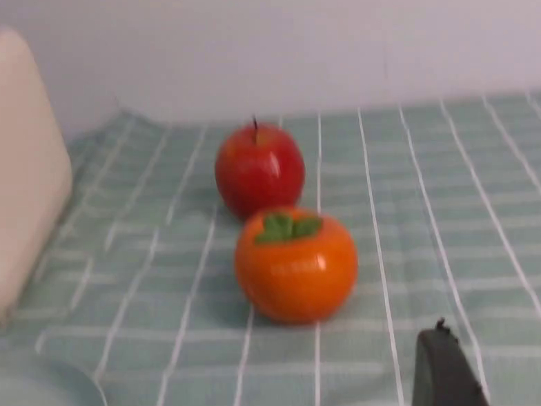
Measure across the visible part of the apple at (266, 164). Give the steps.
Real size ≈ 7.7 cm
Edge pixels: (215, 180), (301, 154)
Size in pixels = √((301 - 215)² + (180 - 154)²) = 90 px
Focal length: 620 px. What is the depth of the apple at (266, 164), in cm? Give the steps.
Distance from the camera = focal length · real size / size in pixels = 620 · 7.7 / 90 = 53.0 cm
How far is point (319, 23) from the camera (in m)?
0.74
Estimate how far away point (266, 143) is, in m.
0.53
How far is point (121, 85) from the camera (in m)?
0.79
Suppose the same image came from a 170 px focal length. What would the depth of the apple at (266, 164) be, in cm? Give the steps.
Distance from the camera = focal length · real size / size in pixels = 170 · 7.7 / 90 = 14.5 cm
